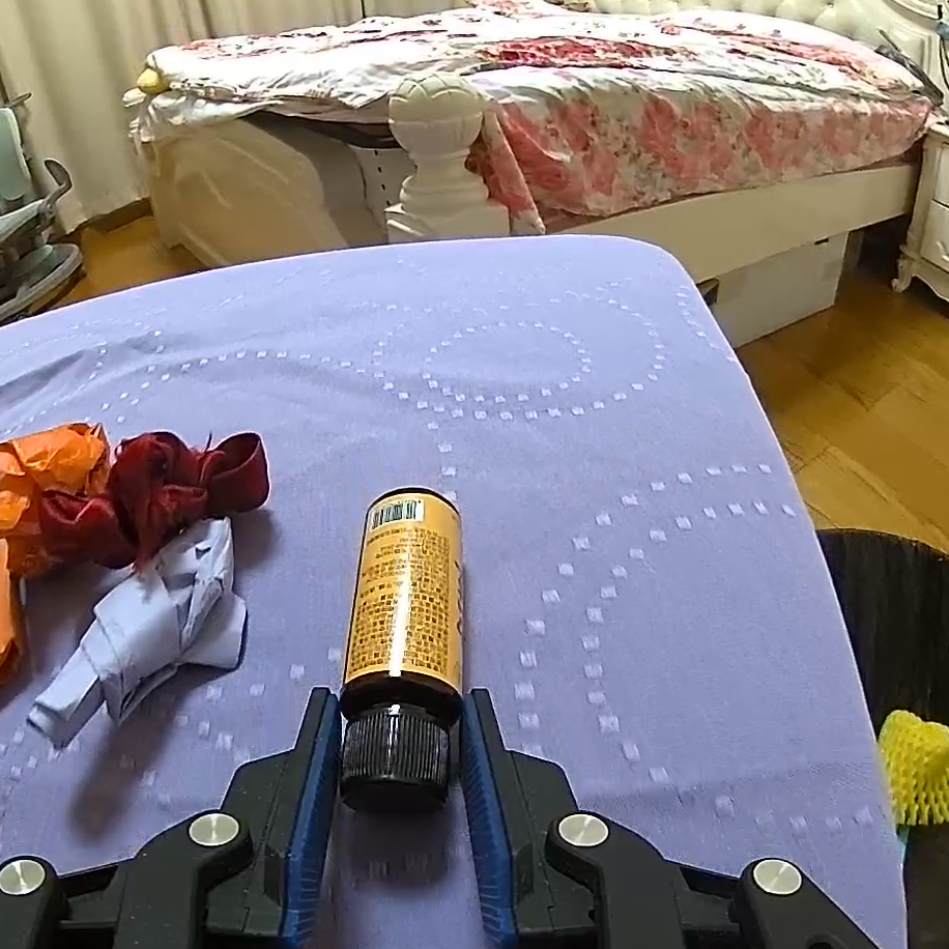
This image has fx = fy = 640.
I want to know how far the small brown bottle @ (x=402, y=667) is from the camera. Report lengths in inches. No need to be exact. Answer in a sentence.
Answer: The small brown bottle @ (x=402, y=667) sits 4 inches from the camera.
